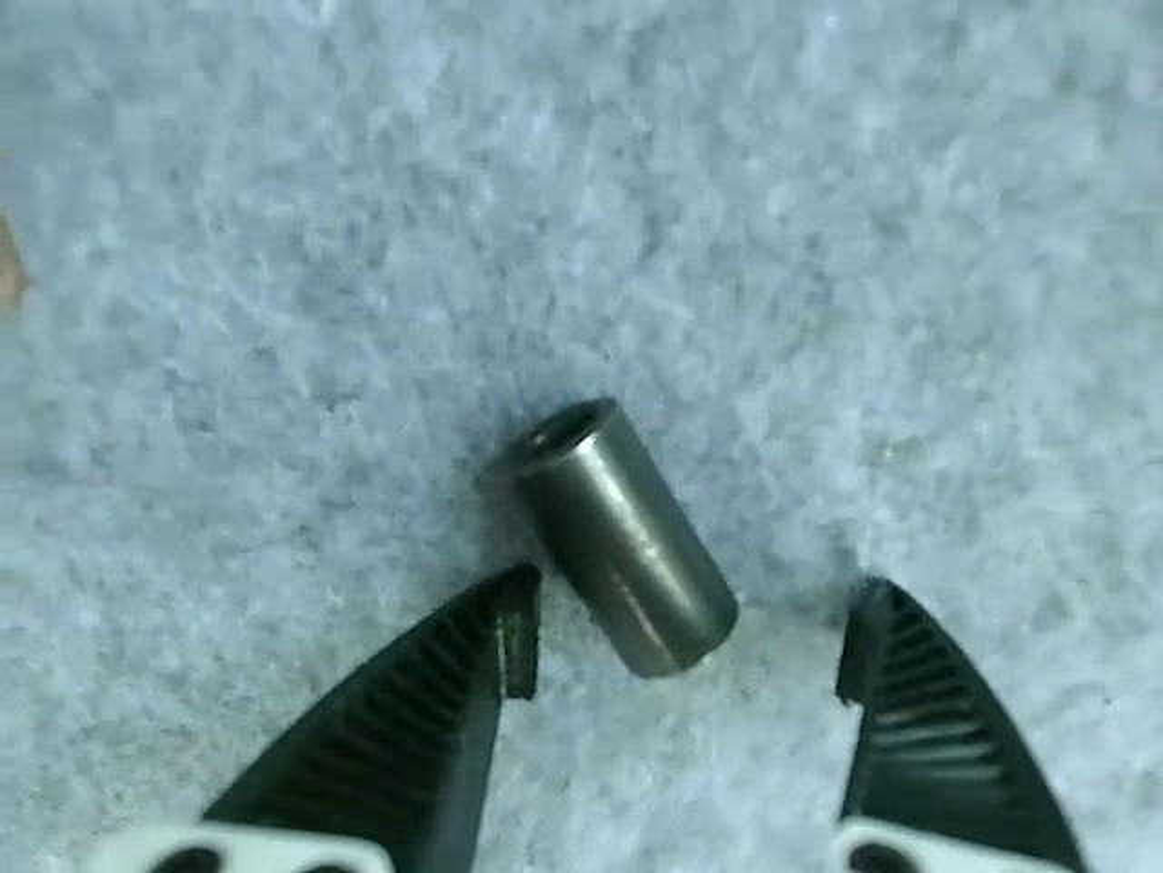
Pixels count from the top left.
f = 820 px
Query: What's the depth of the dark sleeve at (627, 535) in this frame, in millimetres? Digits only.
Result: 99
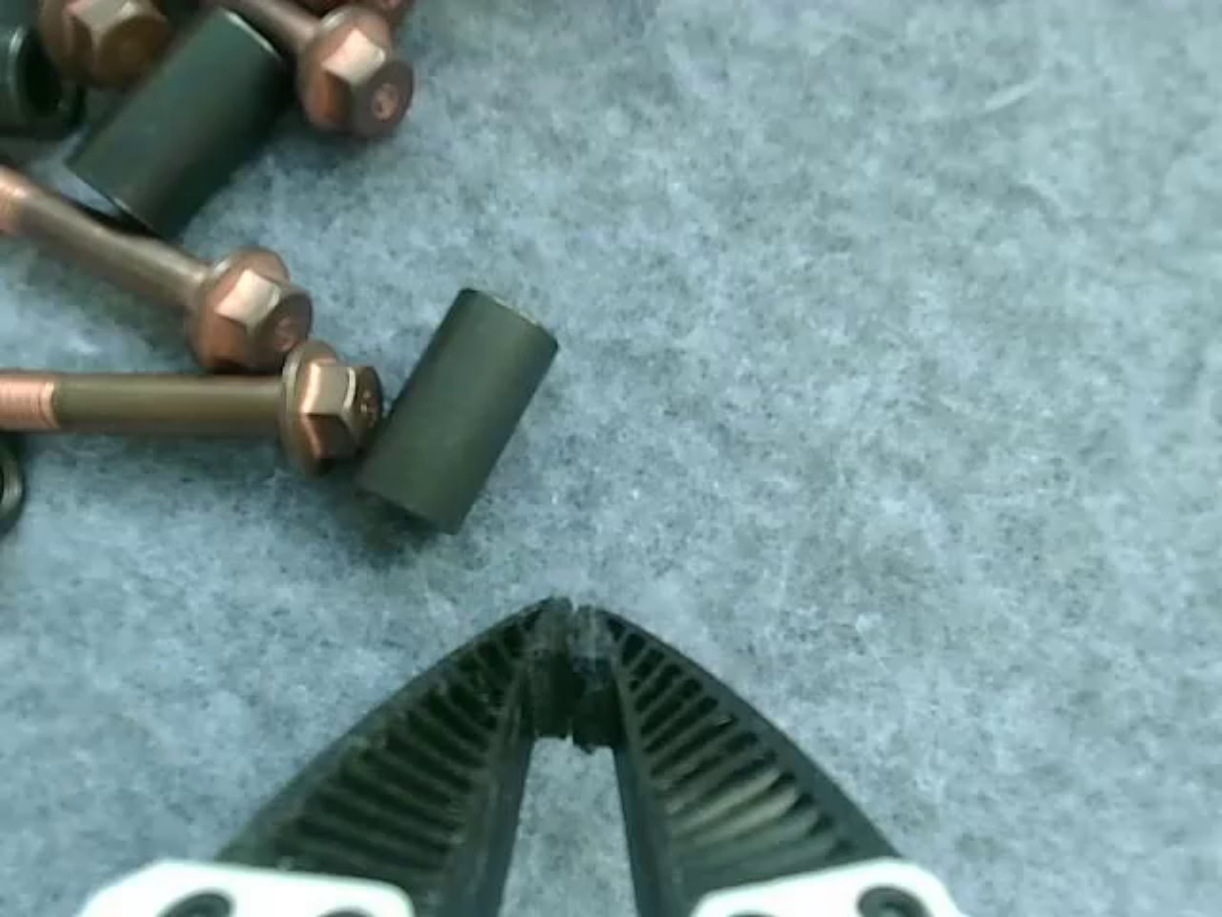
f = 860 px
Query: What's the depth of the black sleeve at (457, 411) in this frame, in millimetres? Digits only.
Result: 124
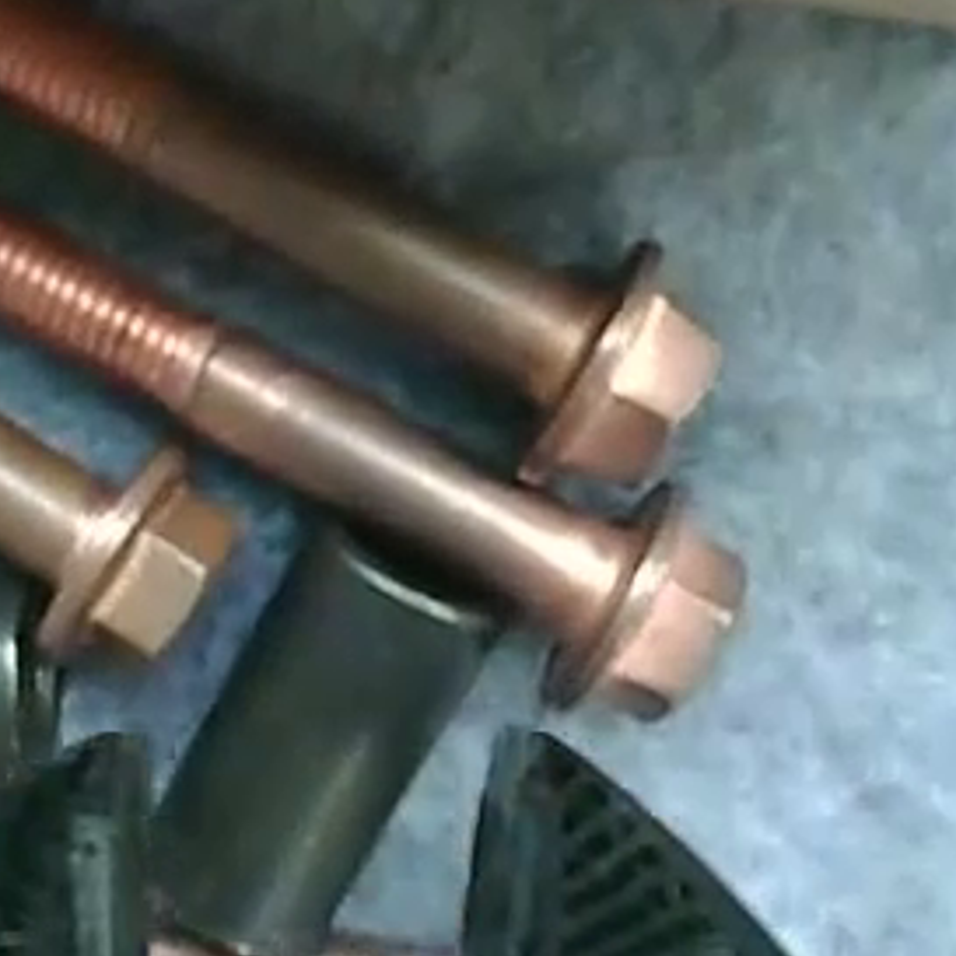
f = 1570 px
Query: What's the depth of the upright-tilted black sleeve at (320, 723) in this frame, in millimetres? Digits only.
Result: 124
